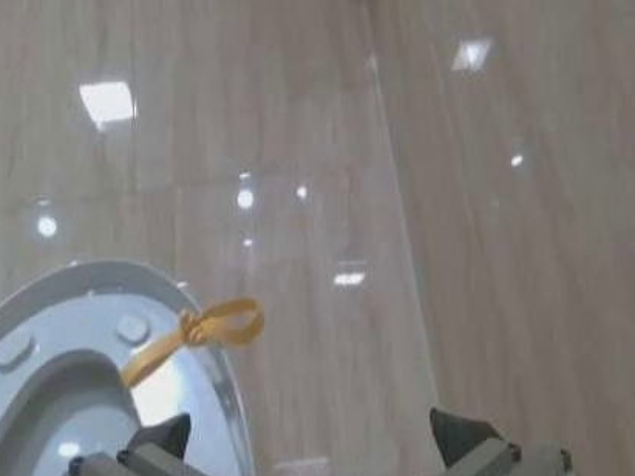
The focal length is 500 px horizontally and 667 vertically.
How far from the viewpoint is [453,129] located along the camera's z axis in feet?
2.18

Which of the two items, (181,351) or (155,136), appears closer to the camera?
(181,351)

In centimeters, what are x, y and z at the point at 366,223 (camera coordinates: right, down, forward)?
(8.8, -1.8, 89.5)

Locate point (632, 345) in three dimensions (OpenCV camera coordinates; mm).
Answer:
(227, 58, 361)

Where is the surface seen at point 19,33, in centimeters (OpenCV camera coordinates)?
(-59.8, -30.8, 97.8)

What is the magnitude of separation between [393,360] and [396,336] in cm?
3.3

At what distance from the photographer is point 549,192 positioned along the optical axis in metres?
0.46

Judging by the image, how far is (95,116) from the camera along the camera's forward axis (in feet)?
3.05

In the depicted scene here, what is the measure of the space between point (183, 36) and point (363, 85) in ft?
1.22

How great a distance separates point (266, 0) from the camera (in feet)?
3.46

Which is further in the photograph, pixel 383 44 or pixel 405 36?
pixel 383 44

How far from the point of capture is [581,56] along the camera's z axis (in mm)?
405

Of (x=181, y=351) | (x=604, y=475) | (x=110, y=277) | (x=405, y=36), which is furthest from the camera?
(x=405, y=36)

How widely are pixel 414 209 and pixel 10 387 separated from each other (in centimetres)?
61.4

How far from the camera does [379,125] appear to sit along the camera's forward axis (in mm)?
969

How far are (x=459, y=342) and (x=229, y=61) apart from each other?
61.1 centimetres

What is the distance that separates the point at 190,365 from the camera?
500mm

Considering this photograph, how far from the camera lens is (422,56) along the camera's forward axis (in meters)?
0.76

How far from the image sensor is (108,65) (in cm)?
96.9

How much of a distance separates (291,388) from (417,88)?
40.4cm

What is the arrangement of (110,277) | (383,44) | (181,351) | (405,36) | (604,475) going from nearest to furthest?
(604,475)
(181,351)
(110,277)
(405,36)
(383,44)

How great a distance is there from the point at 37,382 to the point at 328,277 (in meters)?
0.47
